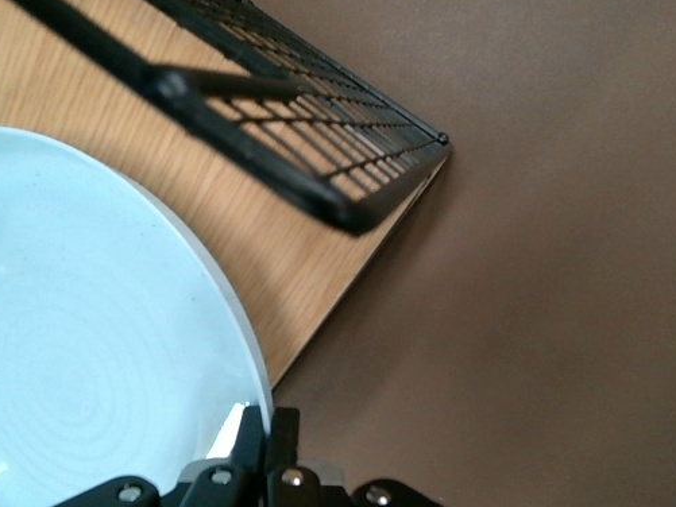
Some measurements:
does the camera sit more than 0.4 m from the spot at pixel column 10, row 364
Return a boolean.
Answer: False
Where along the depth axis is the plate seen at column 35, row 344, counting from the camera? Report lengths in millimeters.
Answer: 188 mm
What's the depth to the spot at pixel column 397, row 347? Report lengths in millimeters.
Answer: 333 mm
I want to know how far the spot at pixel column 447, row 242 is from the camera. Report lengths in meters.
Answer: 0.309 m
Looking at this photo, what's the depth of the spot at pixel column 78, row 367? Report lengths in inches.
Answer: 7.3 in
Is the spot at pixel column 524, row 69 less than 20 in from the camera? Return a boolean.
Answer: True
